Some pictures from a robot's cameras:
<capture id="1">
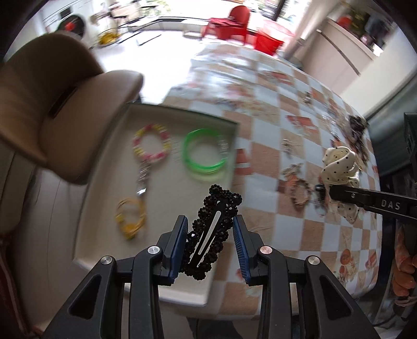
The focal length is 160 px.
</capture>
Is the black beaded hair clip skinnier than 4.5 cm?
yes
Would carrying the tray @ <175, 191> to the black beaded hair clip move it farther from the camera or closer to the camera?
closer
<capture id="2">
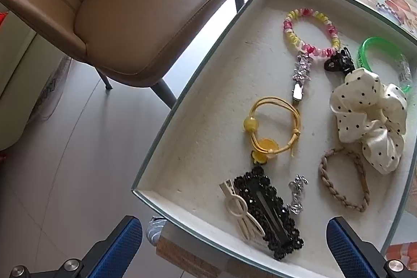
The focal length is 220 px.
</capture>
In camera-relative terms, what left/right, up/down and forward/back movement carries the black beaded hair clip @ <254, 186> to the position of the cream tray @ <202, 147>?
left by 4.5 cm, up by 3.3 cm, forward by 1.2 cm
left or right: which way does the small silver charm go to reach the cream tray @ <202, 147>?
left
